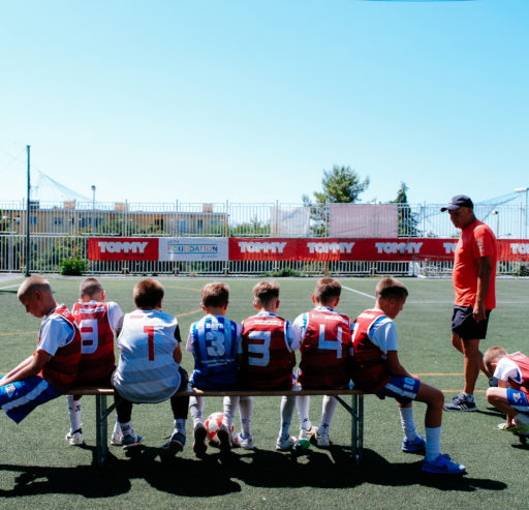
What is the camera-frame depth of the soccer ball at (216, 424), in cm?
401.2
